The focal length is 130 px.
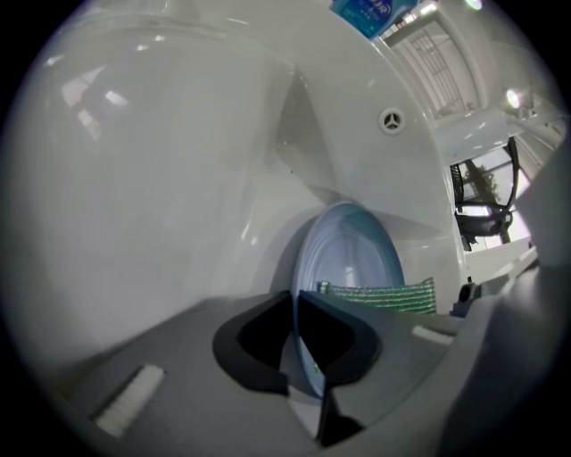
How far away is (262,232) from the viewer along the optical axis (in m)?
0.115

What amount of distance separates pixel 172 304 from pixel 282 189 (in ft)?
0.437

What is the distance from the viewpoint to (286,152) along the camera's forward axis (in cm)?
13.0

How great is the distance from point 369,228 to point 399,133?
5.37 inches

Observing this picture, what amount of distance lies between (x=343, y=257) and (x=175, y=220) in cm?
17.4

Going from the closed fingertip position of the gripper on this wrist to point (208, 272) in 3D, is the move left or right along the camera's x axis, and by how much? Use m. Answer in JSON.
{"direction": "left", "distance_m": 0.065}

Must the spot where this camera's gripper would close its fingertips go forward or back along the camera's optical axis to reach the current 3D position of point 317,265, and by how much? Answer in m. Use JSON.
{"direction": "forward", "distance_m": 0.030}

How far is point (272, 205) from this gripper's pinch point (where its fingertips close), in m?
0.078

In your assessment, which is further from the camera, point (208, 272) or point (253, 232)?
point (253, 232)

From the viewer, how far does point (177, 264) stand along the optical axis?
0.234ft

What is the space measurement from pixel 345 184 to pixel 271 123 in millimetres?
114

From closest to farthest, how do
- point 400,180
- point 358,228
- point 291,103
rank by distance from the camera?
point 291,103
point 400,180
point 358,228

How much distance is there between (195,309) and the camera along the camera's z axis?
92mm

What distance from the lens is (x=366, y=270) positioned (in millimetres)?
180

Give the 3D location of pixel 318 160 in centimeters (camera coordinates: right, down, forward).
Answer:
(3.4, -7.6, 14.0)

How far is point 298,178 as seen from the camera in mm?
148

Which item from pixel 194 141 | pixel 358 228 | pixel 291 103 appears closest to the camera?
pixel 194 141

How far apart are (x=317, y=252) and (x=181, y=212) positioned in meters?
0.127

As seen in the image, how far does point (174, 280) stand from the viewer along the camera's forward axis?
0.069 m

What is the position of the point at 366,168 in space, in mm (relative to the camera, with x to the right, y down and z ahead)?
(93, -70, 138)

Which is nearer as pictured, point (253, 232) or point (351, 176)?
point (253, 232)

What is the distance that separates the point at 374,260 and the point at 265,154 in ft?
0.713

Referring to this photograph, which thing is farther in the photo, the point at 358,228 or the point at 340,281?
the point at 358,228

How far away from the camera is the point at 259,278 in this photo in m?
0.107

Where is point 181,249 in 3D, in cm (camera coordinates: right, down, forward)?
(-7.0, 1.5, 7.4)

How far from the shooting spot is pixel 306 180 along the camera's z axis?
0.500 feet

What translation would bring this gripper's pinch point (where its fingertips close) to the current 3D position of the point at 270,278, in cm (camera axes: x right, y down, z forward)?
(-2.4, -0.3, 1.4)
